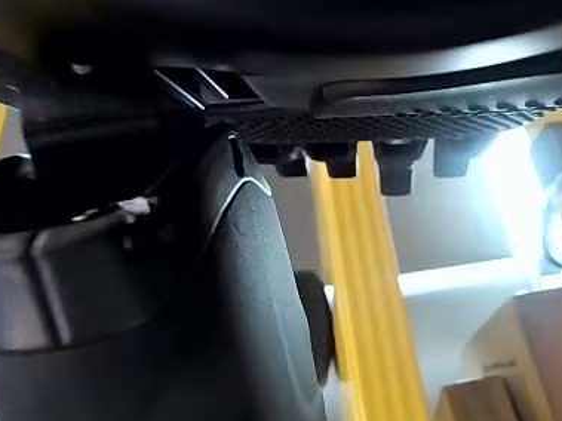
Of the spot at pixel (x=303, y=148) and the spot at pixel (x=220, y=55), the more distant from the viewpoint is the spot at pixel (x=303, y=148).
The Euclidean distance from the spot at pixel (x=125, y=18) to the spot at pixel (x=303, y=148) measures 5.7 cm.
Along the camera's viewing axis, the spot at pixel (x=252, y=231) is 7.6 cm out.
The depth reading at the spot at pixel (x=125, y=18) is 5.7 cm.
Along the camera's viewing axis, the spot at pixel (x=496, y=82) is 6.0 cm out.
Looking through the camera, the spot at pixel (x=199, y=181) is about 6.5 cm away.
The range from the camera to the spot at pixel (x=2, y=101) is 6.9 cm.
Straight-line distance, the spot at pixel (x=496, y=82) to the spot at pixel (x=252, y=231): 4.3 cm.
